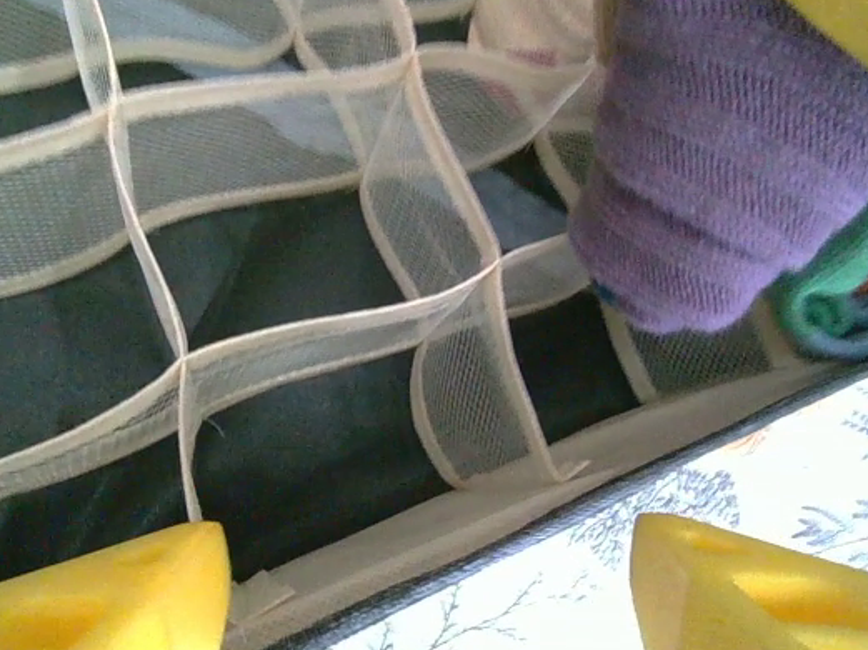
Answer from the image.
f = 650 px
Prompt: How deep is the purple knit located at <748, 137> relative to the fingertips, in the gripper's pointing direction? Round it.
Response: That'd be 2 in.

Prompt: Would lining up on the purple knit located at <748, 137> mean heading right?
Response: yes

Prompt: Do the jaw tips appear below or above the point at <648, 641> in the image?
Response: The jaw tips appear above the point at <648, 641> in the image.

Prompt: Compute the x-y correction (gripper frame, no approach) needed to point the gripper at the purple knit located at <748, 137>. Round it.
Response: The gripper should go 2 in right and 2 in up.

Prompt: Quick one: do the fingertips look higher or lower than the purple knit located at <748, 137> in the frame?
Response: The fingertips are lower in the frame.

